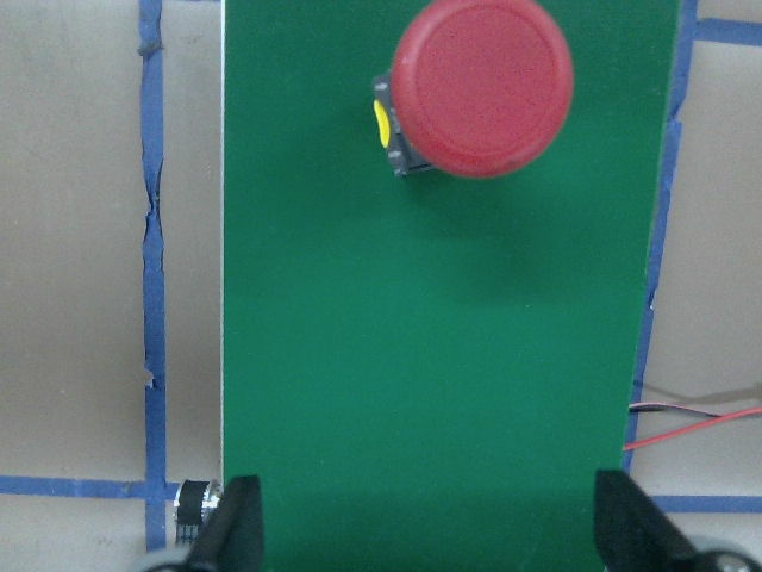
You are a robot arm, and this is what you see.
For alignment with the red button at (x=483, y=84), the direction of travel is right.
